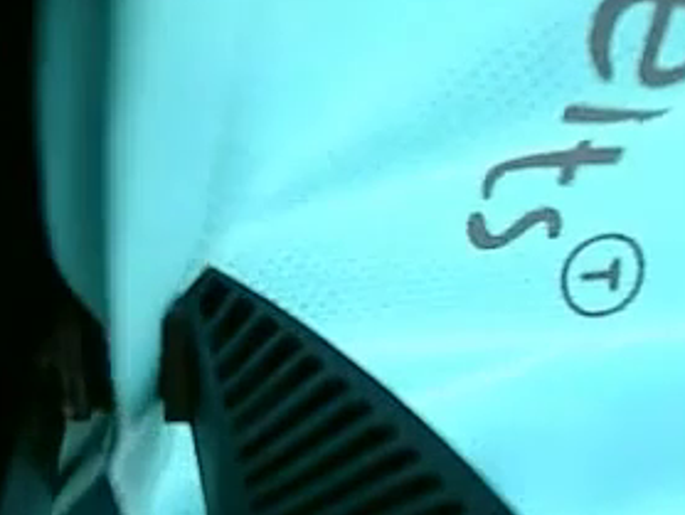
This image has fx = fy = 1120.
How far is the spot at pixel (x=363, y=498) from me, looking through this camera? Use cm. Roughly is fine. That's 9 centimeters.
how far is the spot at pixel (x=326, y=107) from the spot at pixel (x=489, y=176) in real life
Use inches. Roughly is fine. Approximately 1 inch.
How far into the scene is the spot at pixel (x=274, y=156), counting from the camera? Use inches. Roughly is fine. I'd estimate 5 inches.
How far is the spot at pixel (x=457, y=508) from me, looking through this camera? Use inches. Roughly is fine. Looks like 4 inches.
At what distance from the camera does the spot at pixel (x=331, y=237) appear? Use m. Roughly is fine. About 0.15 meters from the camera.
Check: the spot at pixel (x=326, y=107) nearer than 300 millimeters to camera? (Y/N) Y.
